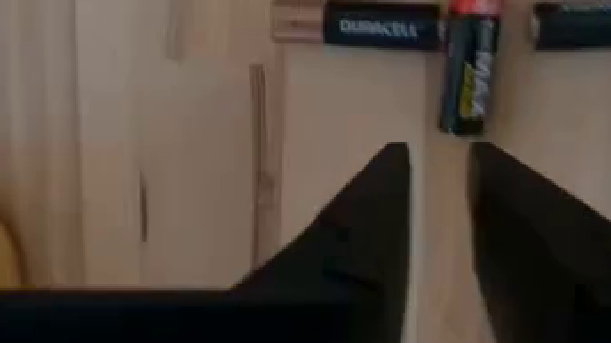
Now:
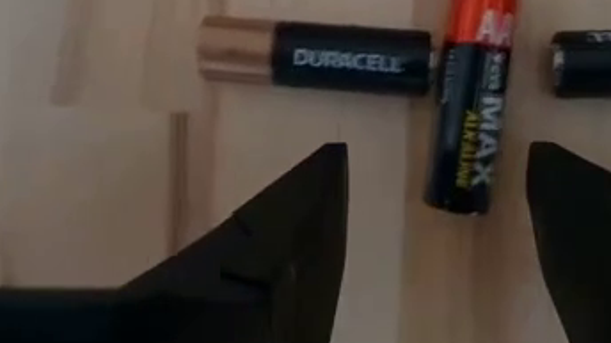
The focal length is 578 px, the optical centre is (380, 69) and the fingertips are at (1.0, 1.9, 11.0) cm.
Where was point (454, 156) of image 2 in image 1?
[457, 97]
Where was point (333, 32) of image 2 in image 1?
[367, 6]
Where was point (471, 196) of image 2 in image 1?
[470, 123]
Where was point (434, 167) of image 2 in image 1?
[443, 104]
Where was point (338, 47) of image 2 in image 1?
[371, 17]
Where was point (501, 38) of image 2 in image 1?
[492, 9]
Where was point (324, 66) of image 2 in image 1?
[361, 32]
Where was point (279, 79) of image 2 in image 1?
[329, 40]
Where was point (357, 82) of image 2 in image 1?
[387, 42]
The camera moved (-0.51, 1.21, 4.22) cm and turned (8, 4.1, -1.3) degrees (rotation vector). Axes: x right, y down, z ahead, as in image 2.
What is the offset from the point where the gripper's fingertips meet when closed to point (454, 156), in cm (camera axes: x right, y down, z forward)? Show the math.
In image 1: (457, 97)
Lens distortion: small
With the camera's turn undone = (457, 97) rotated by (-8, -4.1, 1.3) degrees = (415, 180)
Shift in x = 415 - 454 = -39 px
Pixels from centre = 415 - 380 = 35 px
Depth = (focal length * move right - pixels from centre * move ahead) / shift = (578 * (-0.51) - 35 * 4.22) / (-39) = (-294.78 - 147.7) / (-39) = -442.48 / (-39) = 11.3 cm
Right of the camera = (x - centre x) * depth / focal length = (454 - 380) * 11.3 / 578 = 1.4 cm
Down from the camera = (y - centre y) * depth / focal length = (156 - 69) * 11.3 / 578 = 1.7 cm
From the fingertips = (right, down, depth) - fingertips = (1.4, 1.7, 11.3) - (1.0, 1.9, 11.0) = (0.4, -0.2, 0.3) cm
Between the fingers? yes
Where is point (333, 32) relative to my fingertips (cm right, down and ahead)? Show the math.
In image 1: (367, 6)
Lens distortion: small
With the camera's turn undone = (367, 6) rotated by (-8, -4.1, 1.3) degrees = (326, 86)
Shift in y = 86 - 32 = 54 px
Pixels from centre = 86 - 69 = 17 px
Depth = (focal length * move down - pixels from centre * move ahead) / shift = (578 * 1.21 - 17 * 4.22) / 54 = (699.38 - 71.74) / 54 = 627.64 / 54 = 11.6 cm
Right of the camera = (x - centre x) * depth / focal length = (333 - 380) * 11.6 / 578 = -0.9 cm
Down from the camera = (y - centre y) * depth / focal length = (32 - 69) * 11.6 / 578 = -0.7 cm
From the fingertips = (right, down, depth) - fingertips = (-0.9, -0.7, 11.6) - (1.0, 1.9, 11.0) = (-1.9, -2.6, 0.6) cm
Between the fingers? no
